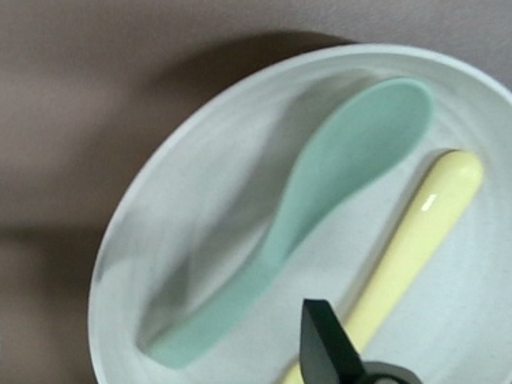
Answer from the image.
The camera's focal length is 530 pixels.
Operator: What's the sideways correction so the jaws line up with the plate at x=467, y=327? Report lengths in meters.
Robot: right by 0.15 m
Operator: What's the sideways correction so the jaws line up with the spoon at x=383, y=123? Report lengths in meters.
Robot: right by 0.09 m
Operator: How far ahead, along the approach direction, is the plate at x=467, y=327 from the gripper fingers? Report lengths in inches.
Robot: approximately 3 in
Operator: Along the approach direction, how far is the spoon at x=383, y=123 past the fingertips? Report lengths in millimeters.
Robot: approximately 38 mm
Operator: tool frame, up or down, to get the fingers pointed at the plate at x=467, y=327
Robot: down
